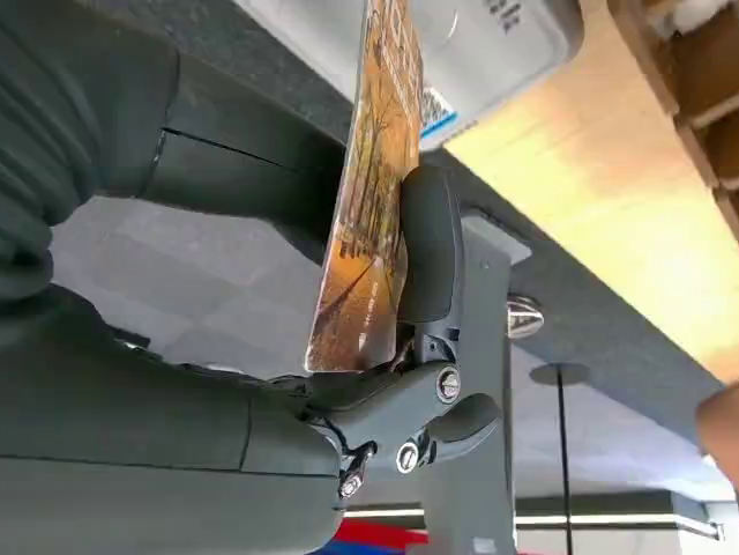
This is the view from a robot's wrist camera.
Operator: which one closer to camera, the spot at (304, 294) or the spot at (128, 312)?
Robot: spot at (304, 294)
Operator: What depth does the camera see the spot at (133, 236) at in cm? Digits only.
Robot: 186
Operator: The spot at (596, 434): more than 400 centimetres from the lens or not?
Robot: no
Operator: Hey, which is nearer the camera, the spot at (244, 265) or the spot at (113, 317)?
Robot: spot at (244, 265)
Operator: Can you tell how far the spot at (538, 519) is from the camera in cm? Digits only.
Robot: 479
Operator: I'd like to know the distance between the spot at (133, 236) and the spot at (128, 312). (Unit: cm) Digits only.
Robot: 69
